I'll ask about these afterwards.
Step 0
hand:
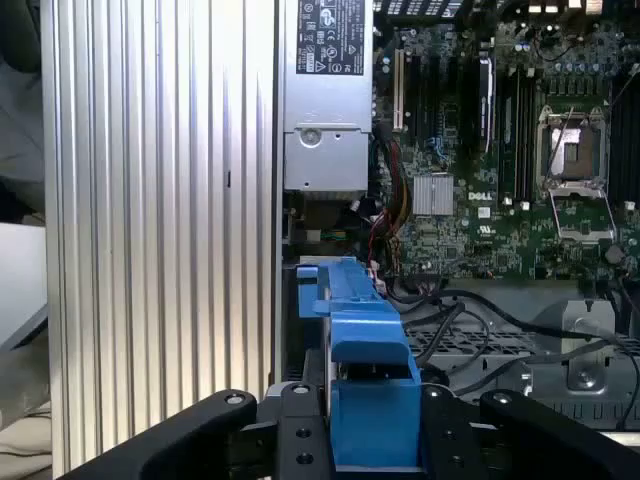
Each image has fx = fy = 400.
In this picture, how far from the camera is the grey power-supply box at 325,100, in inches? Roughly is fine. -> The grey power-supply box at 325,100 lies at roughly 12 inches from the camera.
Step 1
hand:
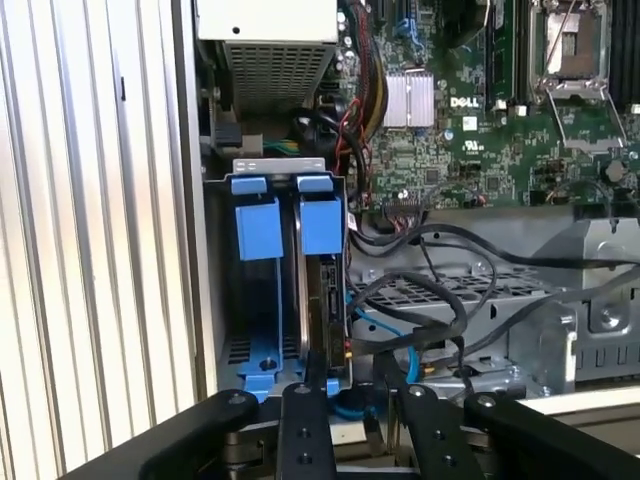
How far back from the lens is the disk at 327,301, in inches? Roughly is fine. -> In this image, the depth of the disk at 327,301 is roughly 8 inches.
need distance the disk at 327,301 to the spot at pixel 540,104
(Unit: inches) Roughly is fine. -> The direct distance between the disk at 327,301 and the spot at pixel 540,104 works out to 12 inches.
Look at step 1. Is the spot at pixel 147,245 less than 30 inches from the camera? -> yes
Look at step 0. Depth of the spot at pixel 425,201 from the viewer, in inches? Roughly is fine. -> The spot at pixel 425,201 lies at roughly 17 inches from the camera.
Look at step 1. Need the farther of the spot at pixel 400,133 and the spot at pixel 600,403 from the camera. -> Between the spot at pixel 400,133 and the spot at pixel 600,403, the object deeper in the scene is the spot at pixel 400,133.
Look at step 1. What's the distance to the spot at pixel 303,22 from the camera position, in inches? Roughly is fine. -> The estimated depth of the spot at pixel 303,22 from the camera is 7 inches.
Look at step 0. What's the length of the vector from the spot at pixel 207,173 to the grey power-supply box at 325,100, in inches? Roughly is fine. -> Taking depth into account, the spot at pixel 207,173 and the grey power-supply box at 325,100 are 8 inches apart.
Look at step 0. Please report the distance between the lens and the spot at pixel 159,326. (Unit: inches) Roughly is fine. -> The spot at pixel 159,326 sits 18 inches from the camera.
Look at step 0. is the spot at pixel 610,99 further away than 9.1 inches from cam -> yes
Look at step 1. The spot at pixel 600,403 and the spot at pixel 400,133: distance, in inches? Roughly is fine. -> The distance of the spot at pixel 600,403 from the spot at pixel 400,133 is about 9 inches.
